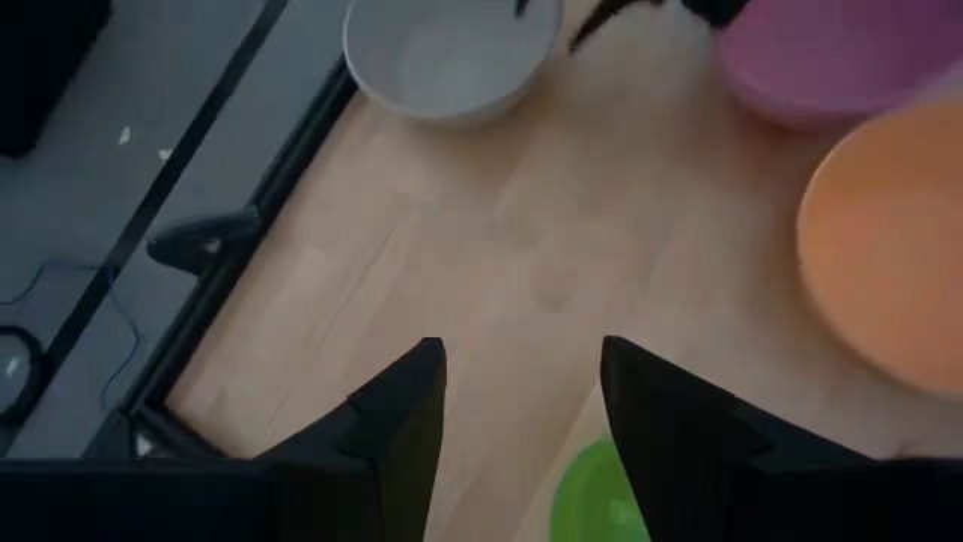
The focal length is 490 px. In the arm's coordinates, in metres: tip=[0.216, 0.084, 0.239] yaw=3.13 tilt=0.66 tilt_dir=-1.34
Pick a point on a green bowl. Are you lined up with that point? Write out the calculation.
Green bowl: at (593, 497)
Where the gripper would land, going straight down: (566, 403)
Error right in the image ≈ 0.015 m
Error up in the image ≈ -0.063 m
Image right, in the arm's axes = (cos(yaw), sin(yaw)) = (cos(3.13), sin(3.13)) = (-1.000, 0.012)
Image up, in the arm's axes = (-sin(yaw), cos(yaw)) = (-0.012, -1.000)
Move = error right · image right + error up · image up = 0.015 · (-1.000, 0.012) + (-0.063) · (-0.012, -1.000) = (-0.014, 0.063) m
Goal = tip + move = (0.216, 0.084) + (-0.014, 0.063) = (0.202, 0.147) m
Length of the move = √((-0.014)² + 0.063²) = 0.065 m
Lined up (within 0.02 m)? 0.065 ≥ 0.02, so no
